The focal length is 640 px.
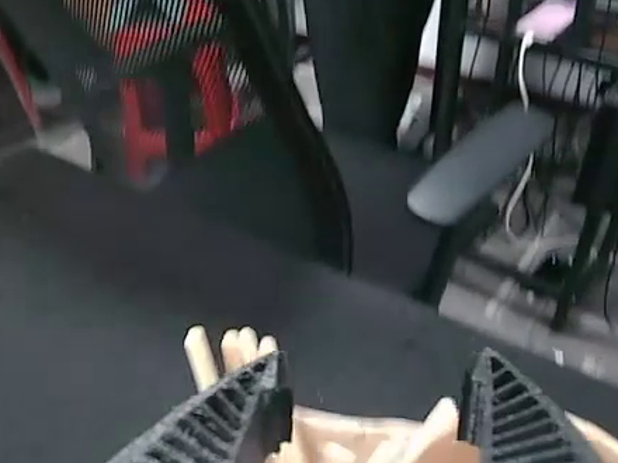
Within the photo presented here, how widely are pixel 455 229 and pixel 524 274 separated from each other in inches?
30.29

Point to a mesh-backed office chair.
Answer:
[159, 9]

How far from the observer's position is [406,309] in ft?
1.501

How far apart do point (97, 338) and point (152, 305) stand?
45 mm

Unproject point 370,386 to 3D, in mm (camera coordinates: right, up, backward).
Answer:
(40, -101, -410)

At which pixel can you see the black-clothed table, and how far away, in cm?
(45, 291), 49.8 cm

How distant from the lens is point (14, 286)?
50.4cm

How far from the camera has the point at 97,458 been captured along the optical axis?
1.278 feet

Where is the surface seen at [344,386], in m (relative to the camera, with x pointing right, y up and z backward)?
(0.023, -0.101, -0.412)

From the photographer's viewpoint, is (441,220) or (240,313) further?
(441,220)

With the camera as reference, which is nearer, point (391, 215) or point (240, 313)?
point (240, 313)

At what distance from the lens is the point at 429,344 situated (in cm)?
43.2

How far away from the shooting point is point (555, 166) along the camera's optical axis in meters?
1.658

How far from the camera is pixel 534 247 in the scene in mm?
1488

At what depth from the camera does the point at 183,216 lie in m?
0.554

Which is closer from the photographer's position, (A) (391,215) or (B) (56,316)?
(B) (56,316)

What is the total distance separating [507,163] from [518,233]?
0.868 meters

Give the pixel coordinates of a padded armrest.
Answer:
(482, 163)

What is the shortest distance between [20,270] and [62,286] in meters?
0.044

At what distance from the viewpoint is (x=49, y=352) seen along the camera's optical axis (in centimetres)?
45.3
